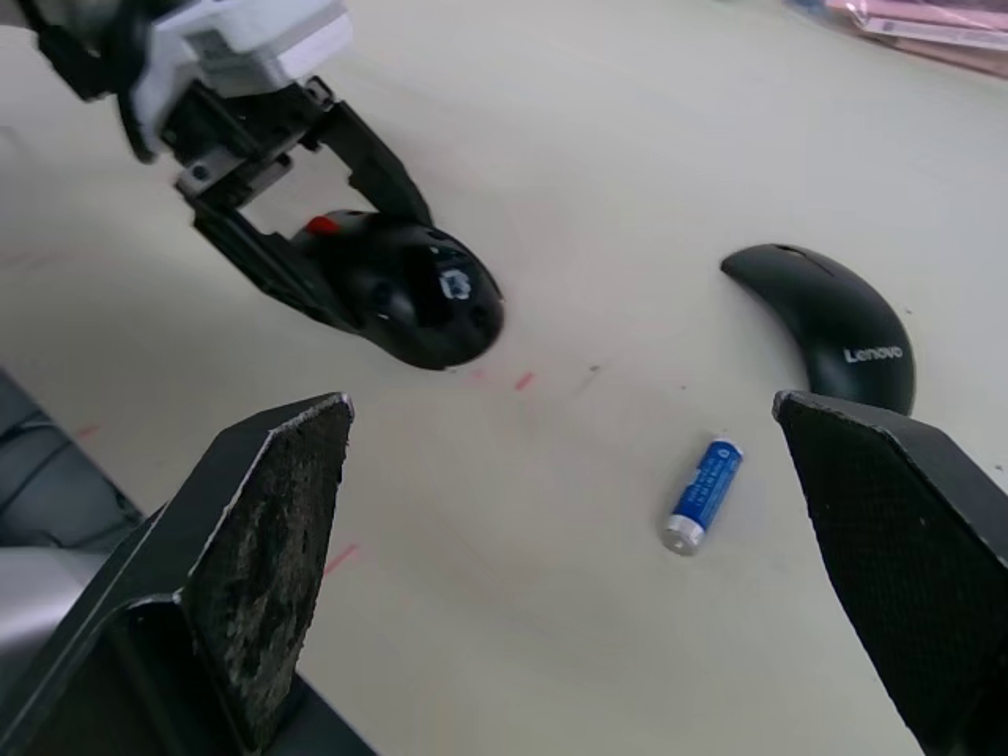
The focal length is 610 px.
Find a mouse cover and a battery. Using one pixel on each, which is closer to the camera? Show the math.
Mouse cover: pixel (822, 322), depth ≈ 26.1 cm
Battery: pixel (701, 492), depth ≈ 22.2 cm
Depths: 22.2 < 26.1
Closer: battery
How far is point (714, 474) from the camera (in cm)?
22.6
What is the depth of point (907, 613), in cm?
6.9
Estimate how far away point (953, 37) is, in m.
0.471
